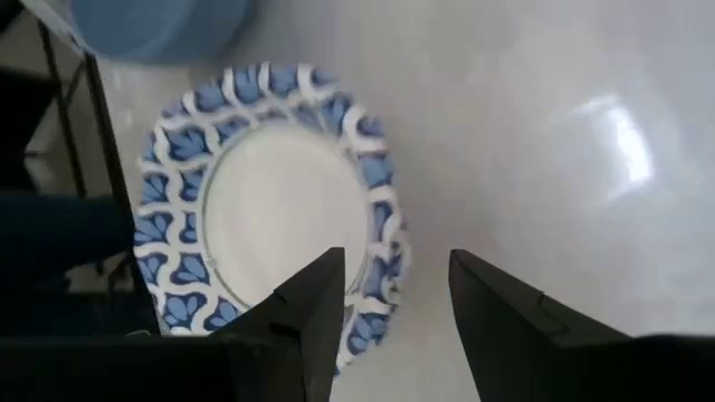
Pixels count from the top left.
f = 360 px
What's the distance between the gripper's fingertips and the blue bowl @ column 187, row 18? 0.219 m
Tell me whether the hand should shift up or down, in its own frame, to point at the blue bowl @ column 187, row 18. up
